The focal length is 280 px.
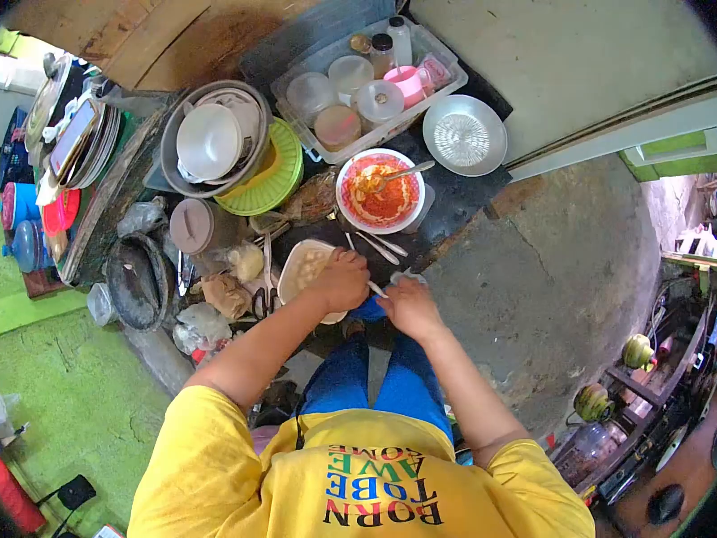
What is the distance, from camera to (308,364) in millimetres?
1193

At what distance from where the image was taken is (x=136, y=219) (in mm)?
468

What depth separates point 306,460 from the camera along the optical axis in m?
0.244

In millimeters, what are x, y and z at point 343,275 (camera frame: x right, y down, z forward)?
(-26, 11, 476)

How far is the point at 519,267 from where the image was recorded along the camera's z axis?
45.88 inches

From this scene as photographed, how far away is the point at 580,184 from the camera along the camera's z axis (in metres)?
1.070

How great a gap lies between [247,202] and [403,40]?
1.580 feet

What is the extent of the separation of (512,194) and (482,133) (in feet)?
2.371

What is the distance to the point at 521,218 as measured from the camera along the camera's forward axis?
1126 millimetres

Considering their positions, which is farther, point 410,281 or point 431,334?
point 410,281

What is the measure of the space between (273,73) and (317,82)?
0.093 m

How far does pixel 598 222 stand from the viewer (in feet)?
3.484

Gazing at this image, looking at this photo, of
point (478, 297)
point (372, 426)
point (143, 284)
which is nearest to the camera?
point (372, 426)

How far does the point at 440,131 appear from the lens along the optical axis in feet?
1.713

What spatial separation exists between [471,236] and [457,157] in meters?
0.708

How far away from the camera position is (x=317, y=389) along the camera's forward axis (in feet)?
2.104

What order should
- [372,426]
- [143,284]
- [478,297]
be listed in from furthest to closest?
[478,297] → [143,284] → [372,426]

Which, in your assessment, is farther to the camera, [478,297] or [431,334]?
[478,297]

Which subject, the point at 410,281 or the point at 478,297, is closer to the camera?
the point at 410,281

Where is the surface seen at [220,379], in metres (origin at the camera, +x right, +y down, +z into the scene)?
(-0.179, 0.146, 0.308)

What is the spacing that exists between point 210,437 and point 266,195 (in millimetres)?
421

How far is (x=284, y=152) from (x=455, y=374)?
50.4 cm

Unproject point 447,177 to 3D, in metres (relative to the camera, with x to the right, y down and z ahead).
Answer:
(0.199, -0.201, 0.566)
